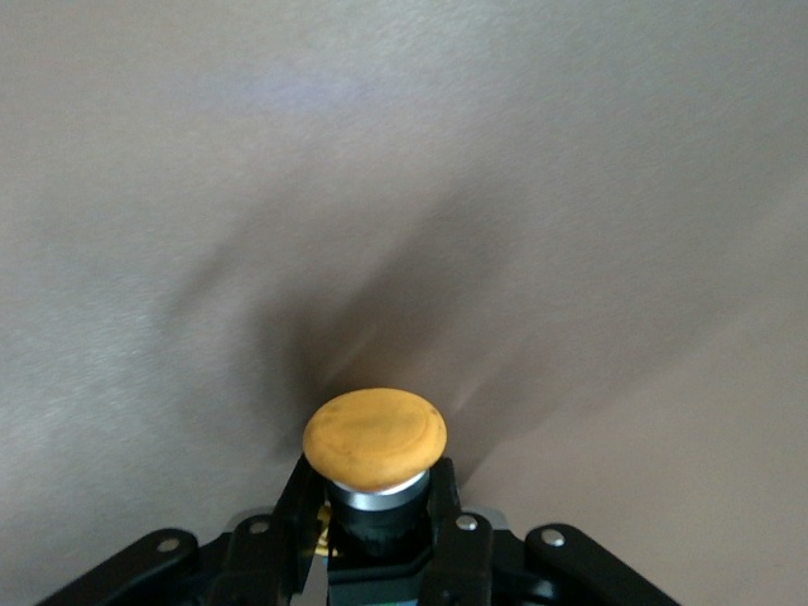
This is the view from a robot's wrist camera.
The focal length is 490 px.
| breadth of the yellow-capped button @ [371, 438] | 3.8 centimetres |
